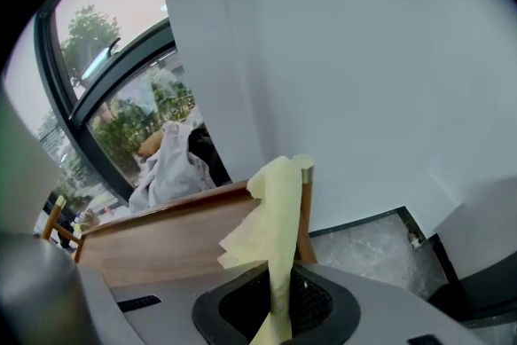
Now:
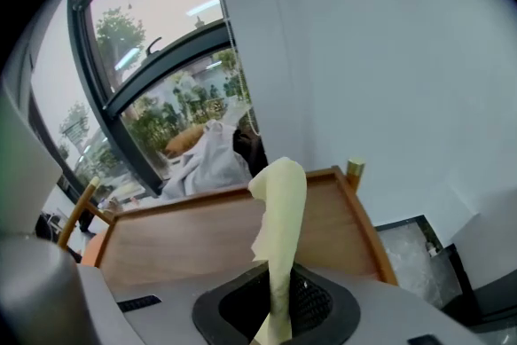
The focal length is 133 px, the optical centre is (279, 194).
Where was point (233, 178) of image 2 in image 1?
[190, 185]
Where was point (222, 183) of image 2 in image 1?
[178, 191]
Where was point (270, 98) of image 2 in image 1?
[214, 92]
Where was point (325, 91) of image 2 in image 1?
[280, 78]
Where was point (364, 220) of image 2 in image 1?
[306, 249]
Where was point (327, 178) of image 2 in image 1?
hidden
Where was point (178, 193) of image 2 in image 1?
[145, 202]
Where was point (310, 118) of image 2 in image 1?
[265, 111]
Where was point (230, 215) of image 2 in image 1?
[166, 236]
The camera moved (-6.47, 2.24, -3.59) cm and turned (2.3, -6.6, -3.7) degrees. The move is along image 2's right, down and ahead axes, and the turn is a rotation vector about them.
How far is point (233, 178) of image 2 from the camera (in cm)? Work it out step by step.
Match in image 1: (190, 185)
Lens distortion: too large to triangulate
Depth ≈ 39.1 cm
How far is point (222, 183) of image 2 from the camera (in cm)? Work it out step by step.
Match in image 1: (178, 191)
Lens distortion: too large to triangulate
Depth ≈ 39.0 cm
